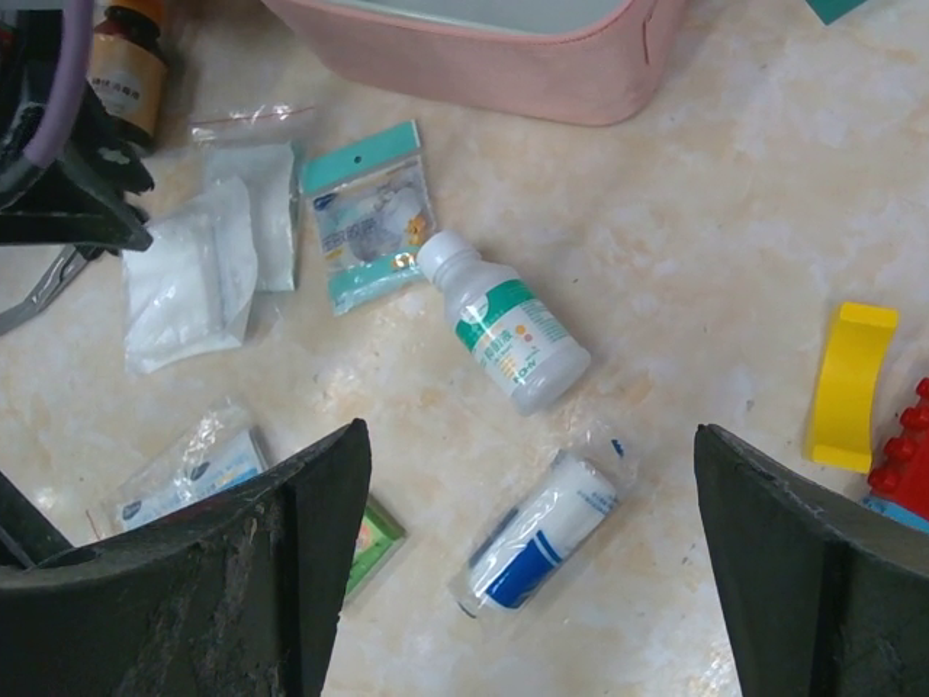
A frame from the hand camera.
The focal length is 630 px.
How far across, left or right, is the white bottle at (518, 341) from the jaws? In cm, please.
Left by 0.9 cm.
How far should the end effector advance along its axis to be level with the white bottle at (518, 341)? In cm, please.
11.4 cm.
